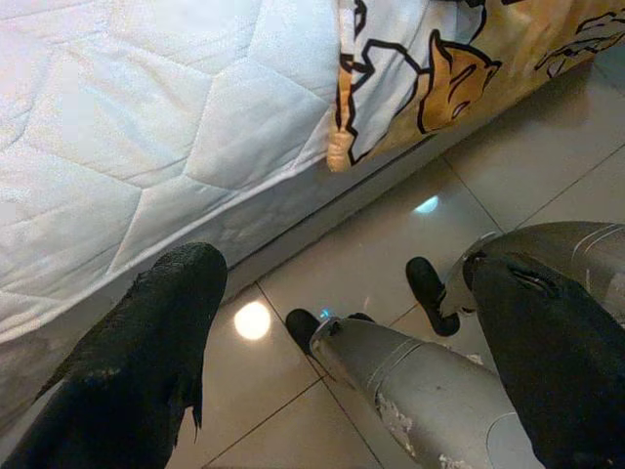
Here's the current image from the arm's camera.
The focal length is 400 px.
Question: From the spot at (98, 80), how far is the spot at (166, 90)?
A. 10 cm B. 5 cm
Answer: B

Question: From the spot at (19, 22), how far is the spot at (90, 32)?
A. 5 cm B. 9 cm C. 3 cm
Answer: A

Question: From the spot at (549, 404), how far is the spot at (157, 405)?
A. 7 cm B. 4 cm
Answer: A

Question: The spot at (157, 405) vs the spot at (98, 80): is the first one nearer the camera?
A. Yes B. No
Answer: A

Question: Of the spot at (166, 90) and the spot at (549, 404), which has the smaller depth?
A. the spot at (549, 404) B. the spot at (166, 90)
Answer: A

